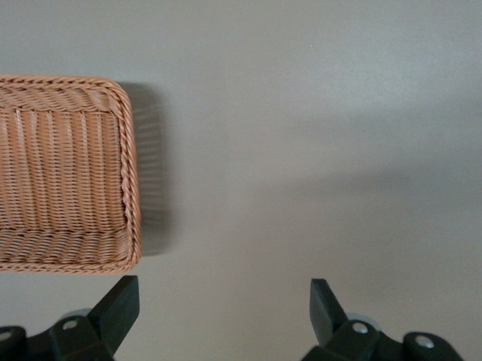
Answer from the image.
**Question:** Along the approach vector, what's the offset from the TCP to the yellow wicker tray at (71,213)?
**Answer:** Looks like 25.6 centimetres.

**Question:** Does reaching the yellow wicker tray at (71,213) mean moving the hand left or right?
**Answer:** It's left for the yellow wicker tray at (71,213).

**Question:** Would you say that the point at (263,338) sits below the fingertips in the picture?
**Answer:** Yes.

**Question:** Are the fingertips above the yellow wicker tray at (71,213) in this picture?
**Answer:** No.

